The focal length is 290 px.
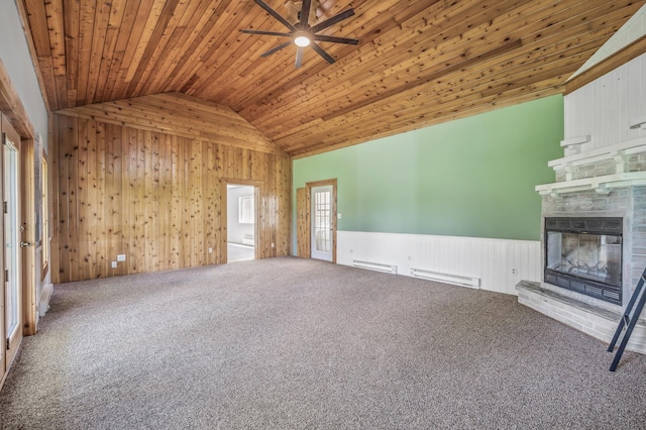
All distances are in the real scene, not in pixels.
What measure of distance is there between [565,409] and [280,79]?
5.31 m

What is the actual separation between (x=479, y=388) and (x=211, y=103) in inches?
266

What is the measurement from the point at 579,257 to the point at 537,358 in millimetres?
1759

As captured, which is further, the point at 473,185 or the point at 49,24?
the point at 473,185

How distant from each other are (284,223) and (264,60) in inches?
170

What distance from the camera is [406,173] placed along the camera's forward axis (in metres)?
5.48

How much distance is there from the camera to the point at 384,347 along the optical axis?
2479mm

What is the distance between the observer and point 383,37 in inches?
148

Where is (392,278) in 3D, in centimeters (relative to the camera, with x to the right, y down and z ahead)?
(126, 115, 523)

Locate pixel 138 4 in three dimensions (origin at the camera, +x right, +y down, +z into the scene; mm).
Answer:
(-1754, -2004, 2727)

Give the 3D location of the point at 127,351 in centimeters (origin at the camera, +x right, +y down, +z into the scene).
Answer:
(-165, 116, 243)

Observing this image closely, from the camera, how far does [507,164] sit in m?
4.27

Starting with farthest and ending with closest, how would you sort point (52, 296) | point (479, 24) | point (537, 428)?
1. point (52, 296)
2. point (479, 24)
3. point (537, 428)

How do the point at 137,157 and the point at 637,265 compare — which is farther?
the point at 137,157

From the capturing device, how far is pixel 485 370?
6.95ft

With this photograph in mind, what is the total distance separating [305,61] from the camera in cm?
441

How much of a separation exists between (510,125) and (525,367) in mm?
3469

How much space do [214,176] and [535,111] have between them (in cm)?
598

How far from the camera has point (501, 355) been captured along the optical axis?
2350mm

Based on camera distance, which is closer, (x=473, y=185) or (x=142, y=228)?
(x=473, y=185)

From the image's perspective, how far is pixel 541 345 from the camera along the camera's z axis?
2.54 m

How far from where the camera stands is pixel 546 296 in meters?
3.30

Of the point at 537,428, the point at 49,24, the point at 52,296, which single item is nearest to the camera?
the point at 537,428
